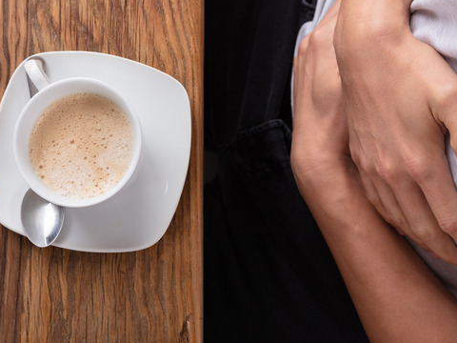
- Is the white coffee cup near <42, 106> out past 20 centimetres from the camera?
- yes
- Checking: how far is the spoon bowl near <41, 219> from my camera right now? Use centimeters. Round it. Spell it out.
- forty-four centimetres
- Out of the spot at <258, 170> and the spot at <396, 177>, which one is the farther away?
- the spot at <258, 170>
- Where along the depth axis is the white square saucer near <155, 160>, counting from the camera? Use centimeters. Round it. Spell it out.
- forty-six centimetres
